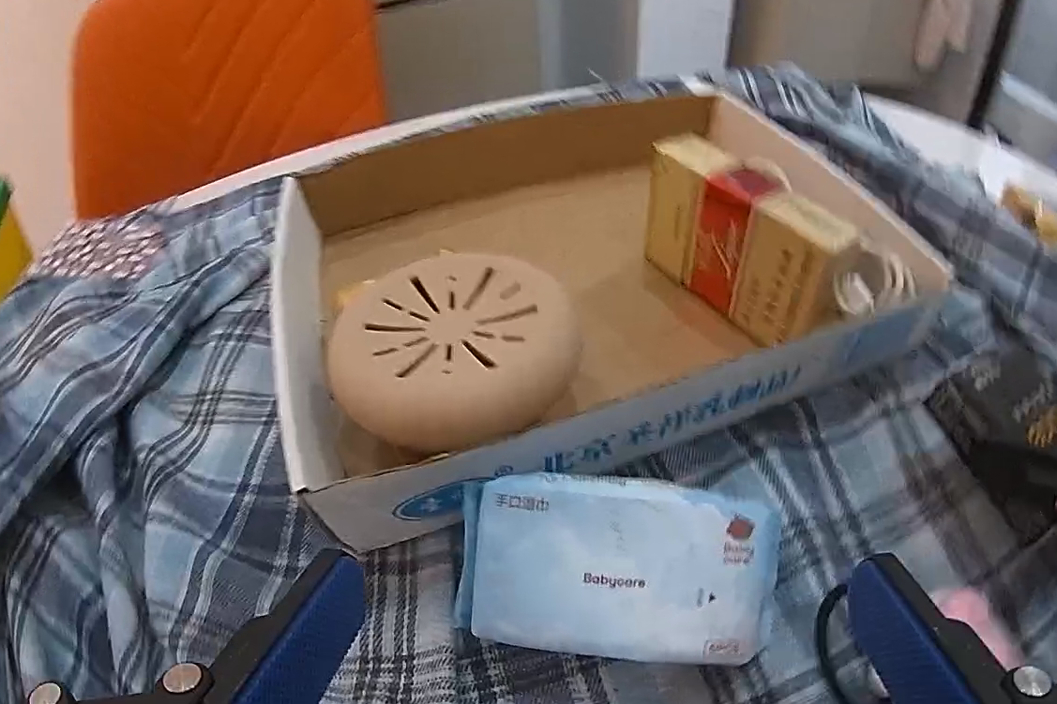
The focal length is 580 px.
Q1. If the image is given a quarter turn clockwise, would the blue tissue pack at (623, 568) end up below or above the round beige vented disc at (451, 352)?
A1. Below

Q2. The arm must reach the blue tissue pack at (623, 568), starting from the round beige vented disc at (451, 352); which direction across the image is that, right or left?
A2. Right

